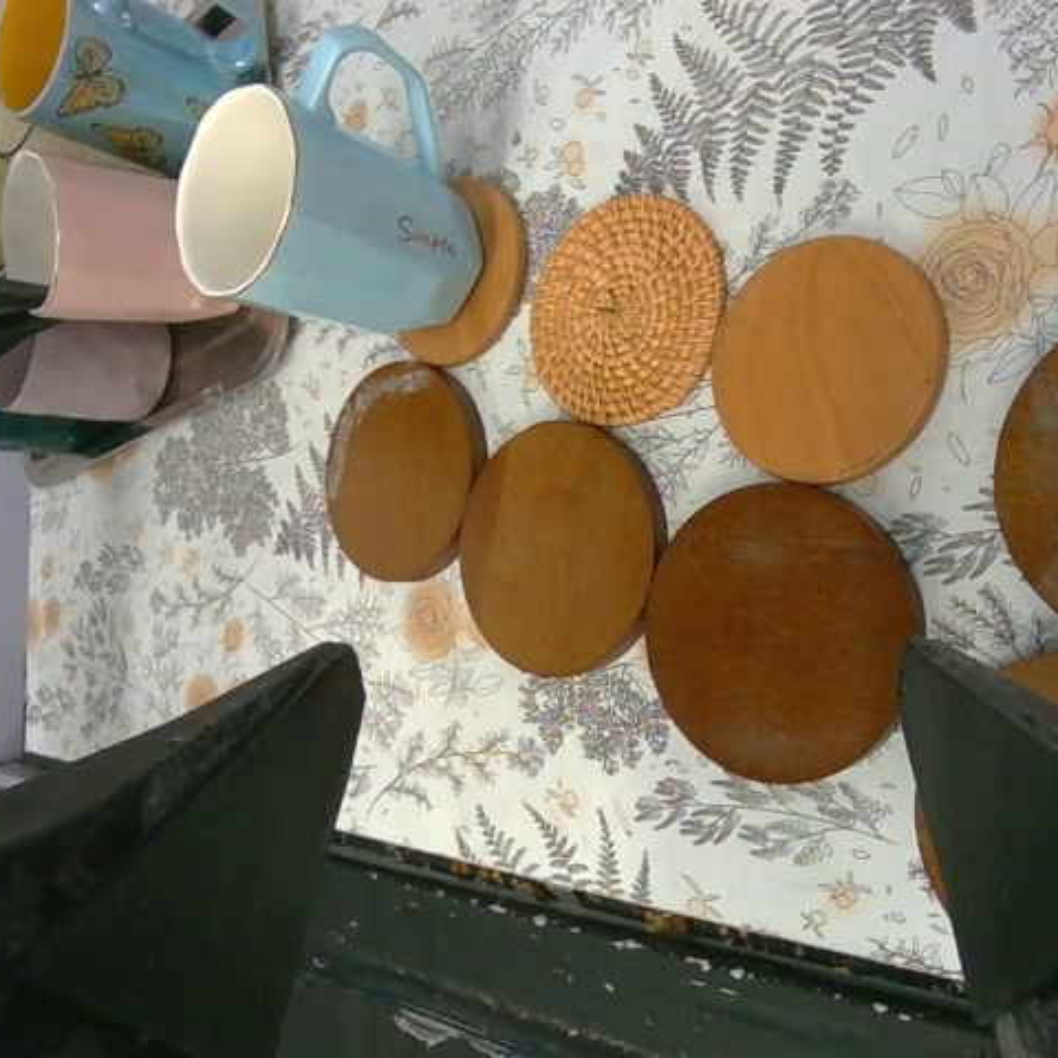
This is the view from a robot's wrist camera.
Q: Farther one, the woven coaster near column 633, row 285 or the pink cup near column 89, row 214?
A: The pink cup
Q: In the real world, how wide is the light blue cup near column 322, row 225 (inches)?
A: About 4.4 in
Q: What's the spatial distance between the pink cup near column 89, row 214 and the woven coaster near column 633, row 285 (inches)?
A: About 11.6 in
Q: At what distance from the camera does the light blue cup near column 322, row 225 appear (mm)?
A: About 359 mm
